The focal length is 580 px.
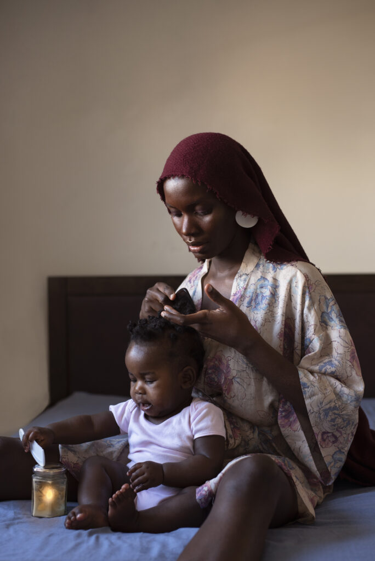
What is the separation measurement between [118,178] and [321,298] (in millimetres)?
1633

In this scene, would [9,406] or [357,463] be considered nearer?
[357,463]

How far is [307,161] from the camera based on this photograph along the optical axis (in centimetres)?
273

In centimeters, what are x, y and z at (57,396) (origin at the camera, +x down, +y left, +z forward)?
(56, 63, 280)

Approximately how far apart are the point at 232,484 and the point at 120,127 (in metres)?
2.12

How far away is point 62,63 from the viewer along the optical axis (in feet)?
9.21

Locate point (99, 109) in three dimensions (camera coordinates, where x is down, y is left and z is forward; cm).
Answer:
(-83, 43, 281)

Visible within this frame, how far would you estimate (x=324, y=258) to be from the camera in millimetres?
2754

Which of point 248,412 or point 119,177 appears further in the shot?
point 119,177

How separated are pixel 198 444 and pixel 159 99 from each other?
1.96 m

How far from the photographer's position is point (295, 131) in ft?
8.96

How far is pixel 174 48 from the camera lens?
2.77m

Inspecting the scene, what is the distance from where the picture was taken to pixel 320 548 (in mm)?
1091

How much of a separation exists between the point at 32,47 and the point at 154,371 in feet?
6.92

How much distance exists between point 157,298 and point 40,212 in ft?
4.92

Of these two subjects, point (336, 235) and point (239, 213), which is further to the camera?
point (336, 235)

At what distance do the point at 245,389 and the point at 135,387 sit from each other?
0.86ft

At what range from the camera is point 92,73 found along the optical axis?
2803mm

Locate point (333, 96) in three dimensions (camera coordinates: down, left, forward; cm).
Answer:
(-86, -68, 271)

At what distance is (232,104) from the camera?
2.76m

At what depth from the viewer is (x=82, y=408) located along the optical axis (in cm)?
243
